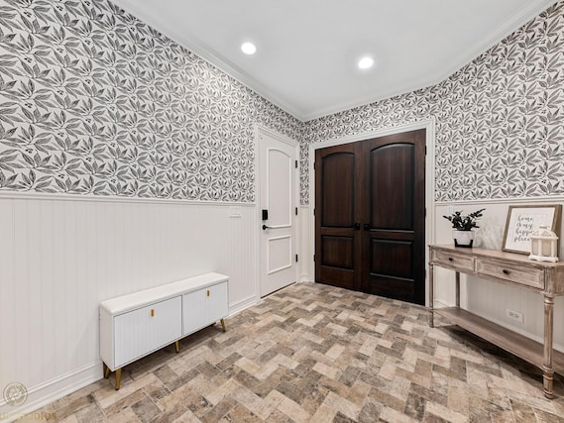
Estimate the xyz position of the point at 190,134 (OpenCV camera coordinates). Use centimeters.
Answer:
(-85, -73, 217)

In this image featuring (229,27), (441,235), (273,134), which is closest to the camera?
(229,27)

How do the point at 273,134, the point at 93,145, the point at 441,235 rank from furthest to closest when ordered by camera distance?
the point at 273,134 > the point at 441,235 > the point at 93,145

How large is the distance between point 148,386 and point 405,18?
3325 mm

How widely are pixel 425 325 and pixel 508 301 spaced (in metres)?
0.71

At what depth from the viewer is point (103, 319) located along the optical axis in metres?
1.58

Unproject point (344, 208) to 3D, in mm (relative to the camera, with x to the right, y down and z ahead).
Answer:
(916, -44, 3286)

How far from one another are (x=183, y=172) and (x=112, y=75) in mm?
828

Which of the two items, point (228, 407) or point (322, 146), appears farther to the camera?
point (322, 146)

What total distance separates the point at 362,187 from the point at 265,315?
2039 millimetres

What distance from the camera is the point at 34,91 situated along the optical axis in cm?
137

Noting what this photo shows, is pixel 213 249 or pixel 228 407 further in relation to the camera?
pixel 213 249

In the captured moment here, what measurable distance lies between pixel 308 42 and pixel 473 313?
302 centimetres

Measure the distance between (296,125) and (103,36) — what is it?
2.48m

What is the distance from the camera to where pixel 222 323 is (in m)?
2.17

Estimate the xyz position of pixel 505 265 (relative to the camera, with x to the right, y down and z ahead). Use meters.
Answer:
(1.60, 0.39, 1.59)

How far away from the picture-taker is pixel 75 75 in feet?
4.99

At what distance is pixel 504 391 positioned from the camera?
4.55 ft

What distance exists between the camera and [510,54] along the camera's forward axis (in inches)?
74.0

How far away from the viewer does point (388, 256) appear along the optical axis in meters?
2.90

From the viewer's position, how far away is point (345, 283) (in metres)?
3.28

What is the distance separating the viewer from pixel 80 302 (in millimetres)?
1542

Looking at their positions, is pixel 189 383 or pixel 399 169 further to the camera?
pixel 399 169
